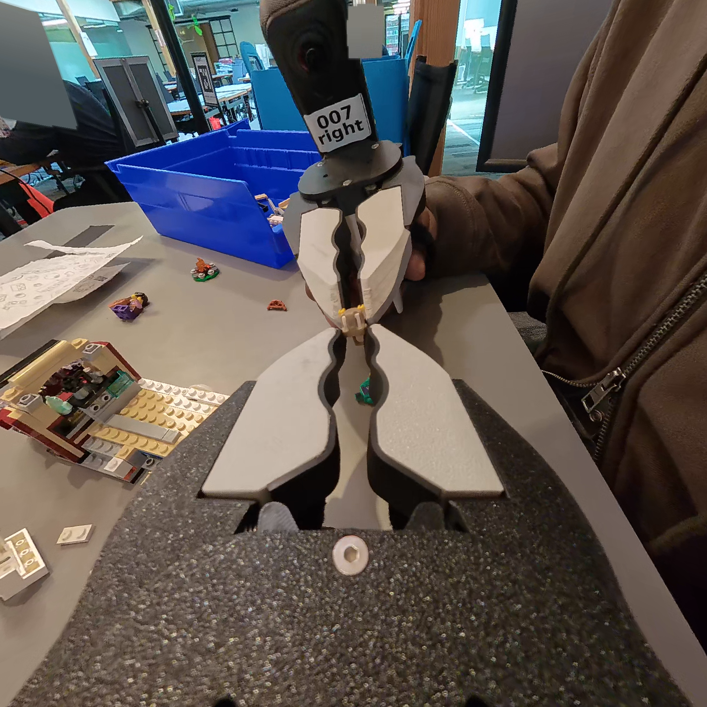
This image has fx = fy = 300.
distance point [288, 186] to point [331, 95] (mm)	368
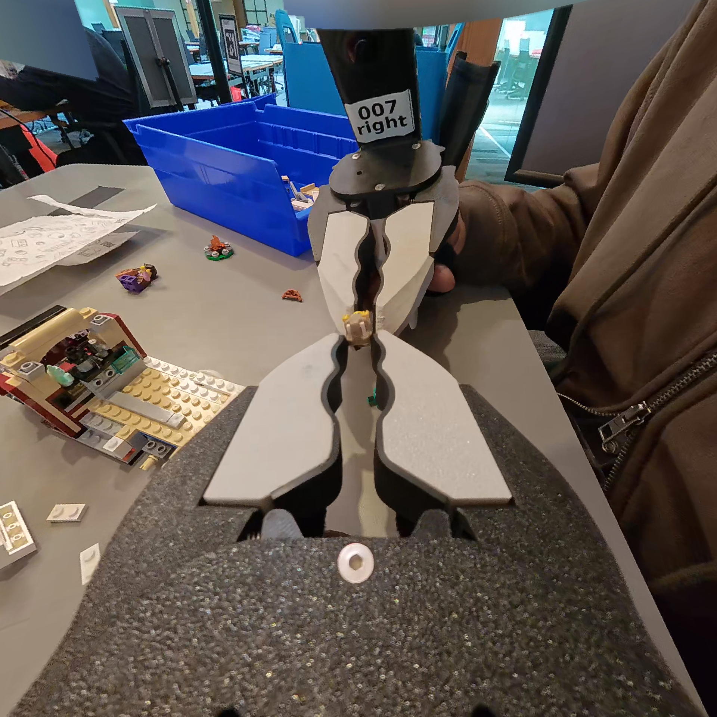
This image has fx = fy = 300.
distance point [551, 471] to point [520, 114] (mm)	5276
